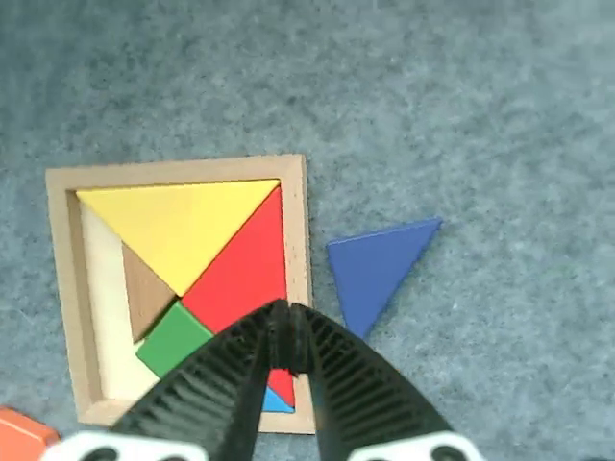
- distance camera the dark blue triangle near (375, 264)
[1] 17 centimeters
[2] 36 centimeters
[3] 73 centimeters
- 1
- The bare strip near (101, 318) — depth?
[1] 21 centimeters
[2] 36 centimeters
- 1
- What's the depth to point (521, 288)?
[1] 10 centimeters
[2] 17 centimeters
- 2
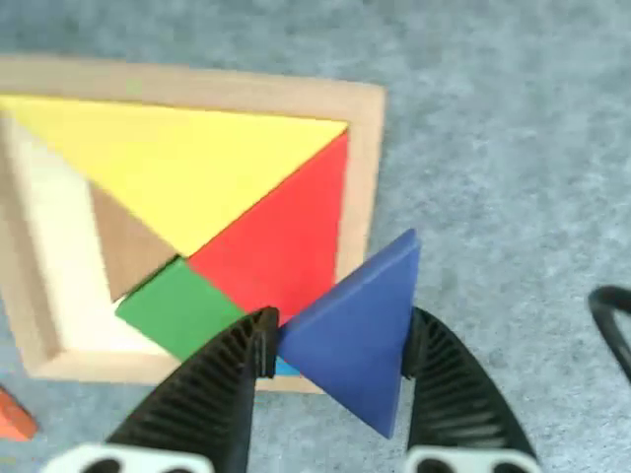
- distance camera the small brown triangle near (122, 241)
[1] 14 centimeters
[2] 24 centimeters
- 1
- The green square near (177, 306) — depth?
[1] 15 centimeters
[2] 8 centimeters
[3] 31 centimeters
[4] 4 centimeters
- 1
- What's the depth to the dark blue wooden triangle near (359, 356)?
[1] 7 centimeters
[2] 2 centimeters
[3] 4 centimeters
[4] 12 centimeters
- 4
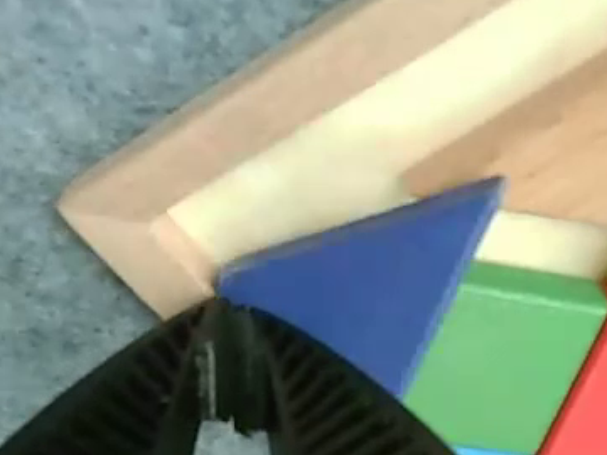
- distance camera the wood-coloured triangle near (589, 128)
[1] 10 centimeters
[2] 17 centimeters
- 1
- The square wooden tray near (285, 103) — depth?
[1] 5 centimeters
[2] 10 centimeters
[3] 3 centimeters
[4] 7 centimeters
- 2
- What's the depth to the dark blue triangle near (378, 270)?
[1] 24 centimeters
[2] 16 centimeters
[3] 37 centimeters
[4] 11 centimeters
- 4
